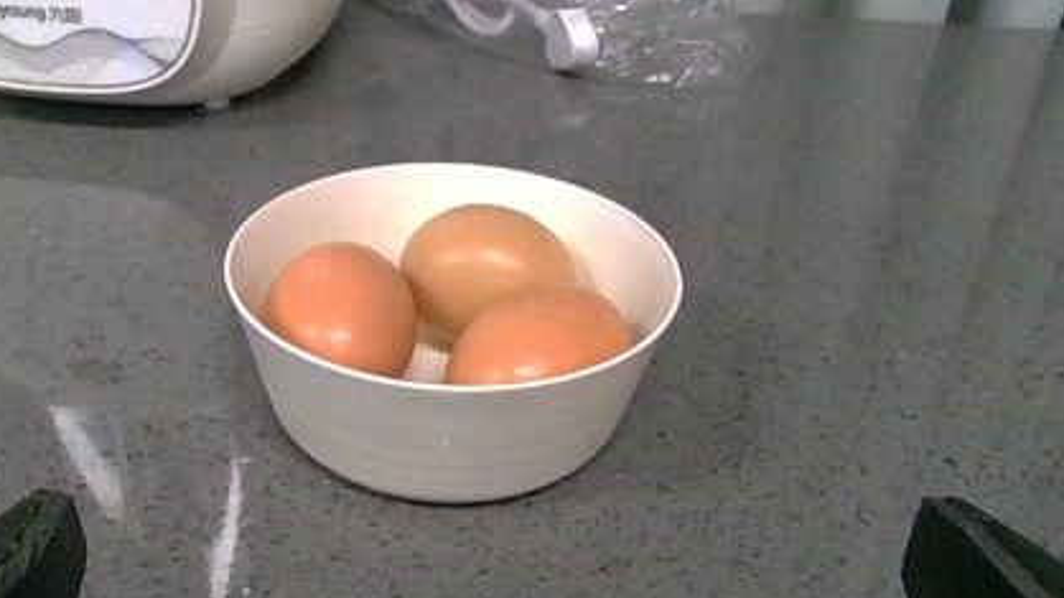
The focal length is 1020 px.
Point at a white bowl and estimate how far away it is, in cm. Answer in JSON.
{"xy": [418, 436], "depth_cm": 22.7}
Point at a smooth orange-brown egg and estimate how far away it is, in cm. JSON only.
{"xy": [474, 255], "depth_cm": 28.0}
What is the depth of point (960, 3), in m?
0.67
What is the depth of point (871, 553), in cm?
23.8
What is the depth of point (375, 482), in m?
0.25
